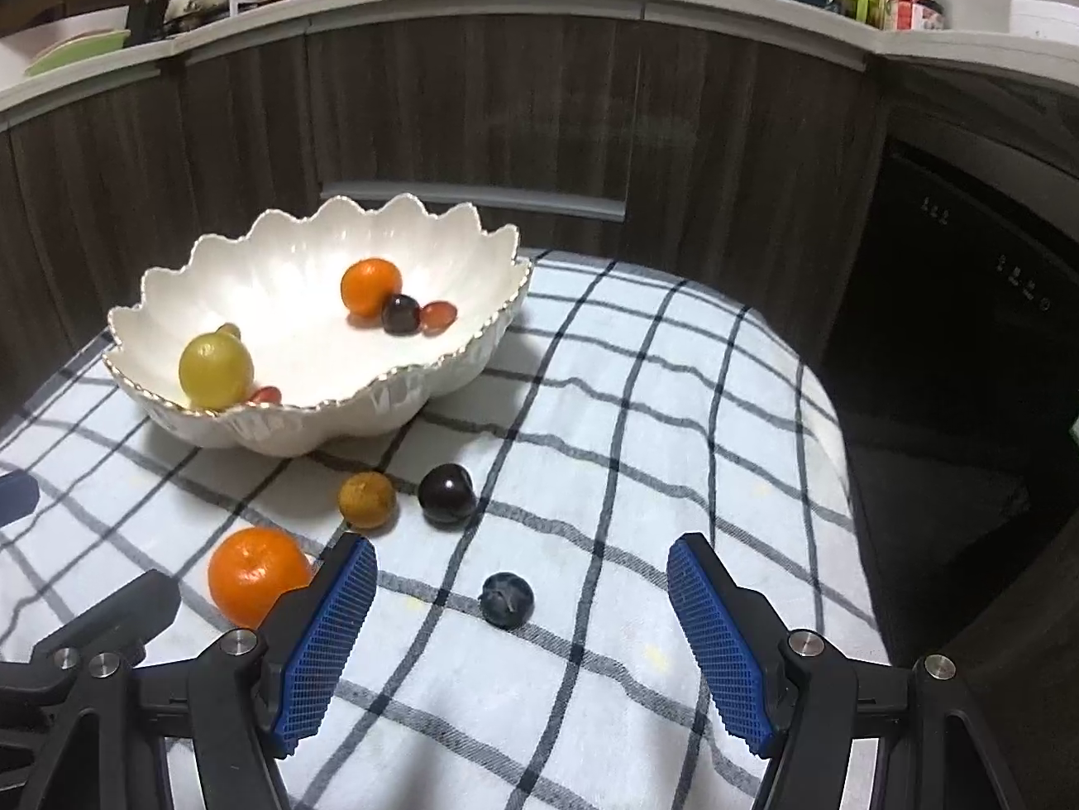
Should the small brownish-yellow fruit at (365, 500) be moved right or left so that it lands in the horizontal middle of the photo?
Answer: Right
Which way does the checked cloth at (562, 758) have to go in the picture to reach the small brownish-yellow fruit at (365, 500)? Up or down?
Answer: Up
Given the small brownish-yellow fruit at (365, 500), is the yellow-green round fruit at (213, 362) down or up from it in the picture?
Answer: Up
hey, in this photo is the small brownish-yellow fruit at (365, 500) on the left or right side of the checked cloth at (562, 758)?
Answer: Left
